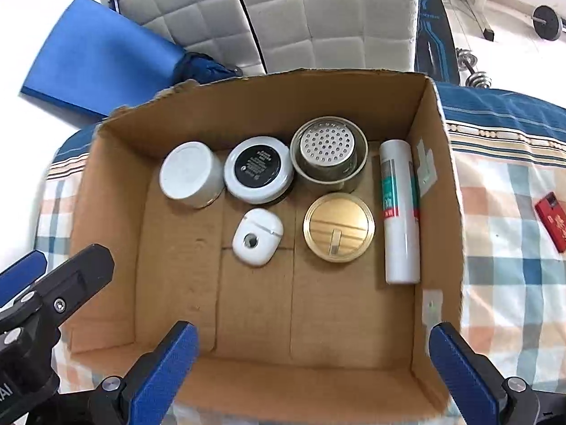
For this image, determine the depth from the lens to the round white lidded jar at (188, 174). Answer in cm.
26.0
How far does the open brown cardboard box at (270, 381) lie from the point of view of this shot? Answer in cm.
21.5
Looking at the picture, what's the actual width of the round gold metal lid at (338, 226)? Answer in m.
0.063
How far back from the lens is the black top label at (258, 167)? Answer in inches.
10.5
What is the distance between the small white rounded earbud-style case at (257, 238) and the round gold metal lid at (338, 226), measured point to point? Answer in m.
0.082
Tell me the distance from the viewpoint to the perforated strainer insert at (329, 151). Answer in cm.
22.4
